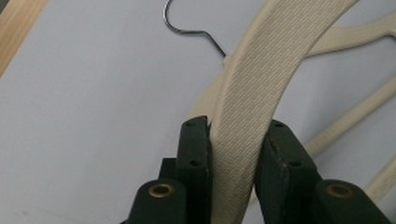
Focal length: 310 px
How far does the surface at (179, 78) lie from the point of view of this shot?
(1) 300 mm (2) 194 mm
(2) 194 mm
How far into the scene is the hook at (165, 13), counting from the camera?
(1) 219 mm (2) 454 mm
(1) 219 mm
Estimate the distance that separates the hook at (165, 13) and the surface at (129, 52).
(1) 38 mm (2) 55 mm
(1) 38 mm
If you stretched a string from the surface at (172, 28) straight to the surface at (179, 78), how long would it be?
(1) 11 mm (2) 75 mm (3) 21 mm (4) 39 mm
(4) 39 mm
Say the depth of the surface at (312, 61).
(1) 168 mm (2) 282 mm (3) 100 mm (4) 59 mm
(1) 168 mm
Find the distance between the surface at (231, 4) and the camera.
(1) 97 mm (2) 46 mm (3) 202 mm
(3) 202 mm
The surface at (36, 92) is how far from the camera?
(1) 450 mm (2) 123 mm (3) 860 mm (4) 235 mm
(4) 235 mm
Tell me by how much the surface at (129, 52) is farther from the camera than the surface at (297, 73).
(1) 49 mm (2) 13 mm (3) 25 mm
(1) 49 mm
